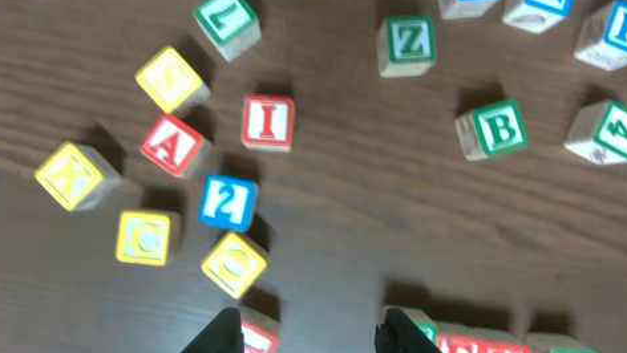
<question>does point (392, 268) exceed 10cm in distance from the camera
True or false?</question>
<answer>True</answer>
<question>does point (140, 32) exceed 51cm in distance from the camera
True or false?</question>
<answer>False</answer>
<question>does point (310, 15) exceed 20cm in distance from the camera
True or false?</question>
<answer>True</answer>
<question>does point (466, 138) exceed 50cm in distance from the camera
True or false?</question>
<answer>False</answer>
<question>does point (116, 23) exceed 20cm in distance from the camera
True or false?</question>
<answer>True</answer>
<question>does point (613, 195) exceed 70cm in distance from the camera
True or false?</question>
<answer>False</answer>
